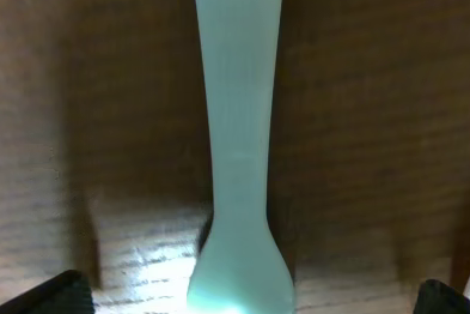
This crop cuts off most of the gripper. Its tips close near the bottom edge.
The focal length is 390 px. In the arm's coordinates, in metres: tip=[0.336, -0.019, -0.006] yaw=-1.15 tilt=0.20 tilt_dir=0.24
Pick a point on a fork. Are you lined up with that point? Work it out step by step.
Fork: pixel (242, 284)
Where the gripper would land: (249, 307)
Error right in the picture ~ -0.003 m
Error up in the picture ~ 0.007 m
Picture right, in the arm's axes = (cos(yaw), sin(yaw)) = (cos(-1.15), sin(-1.15)) = (0.408, -0.913)
Picture up, in the arm's axes = (-sin(yaw), cos(yaw)) = (0.913, 0.408)
Move = error right * picture right + error up * picture up = -0.003 * (0.408, -0.913) + 0.007 * (0.913, 0.408) = (0.005, 0.006) m
Target = tip + move = (0.336, -0.019) + (0.005, 0.006) = (0.341, -0.013) m
Distance to move = sqrt(0.005**2 + 0.006**2) = 0.008 m
Lined up (within 0.02 m)? 0.008 < 0.02, so yes
